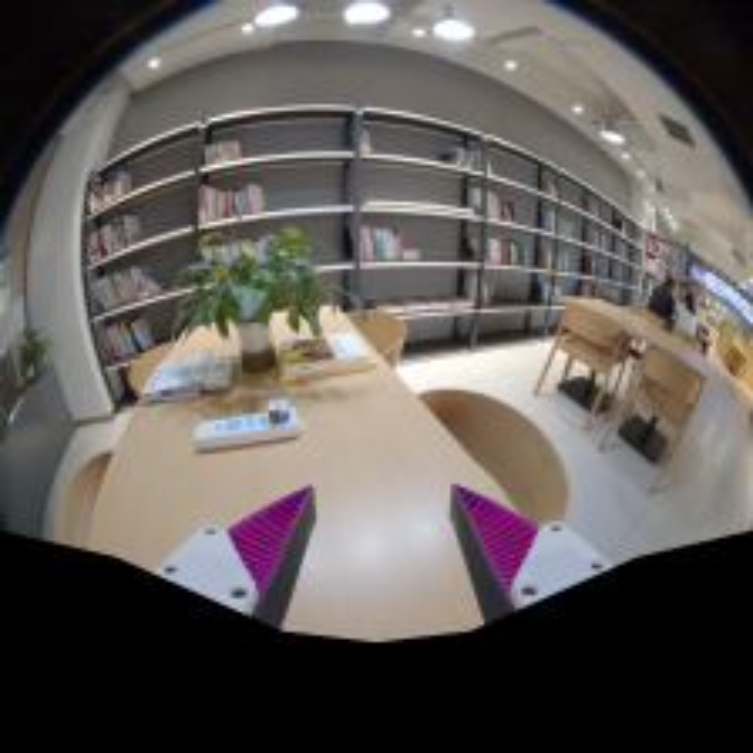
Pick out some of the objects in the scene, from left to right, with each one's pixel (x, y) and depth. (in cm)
1. wooden chair: [142, 368]; 80.3 cm
2. white power strip: [210, 435]; 44.6 cm
3. green potted plant: [243, 287]; 54.9 cm
4. book: [327, 354]; 70.1 cm
5. wooden chair: [384, 331]; 118.9 cm
6. bookshelf: [502, 230]; 241.7 cm
7. wooden chair: [529, 468]; 51.1 cm
8. wooden chair: [586, 337]; 150.3 cm

